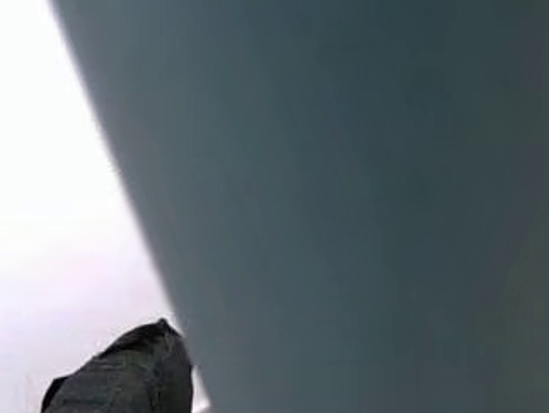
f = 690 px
Which is the far one, pixel (273, 152) or pixel (109, 401)? Answer in JSON. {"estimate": "pixel (109, 401)"}
What depth would a depth sensor at the camera report for pixel (278, 89), in cm? Answer in JSON. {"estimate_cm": 4.8}
I'd like the distance from the camera to pixel (442, 176). [cm] Answer in JSON. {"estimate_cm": 4.3}
I need to know if pixel (208, 79) is closer than 10 centimetres to the camera. Answer in JSON. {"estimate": true}
Pixel (236, 23) is how far from the camera, in cm? Answer in JSON. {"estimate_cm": 4.8}
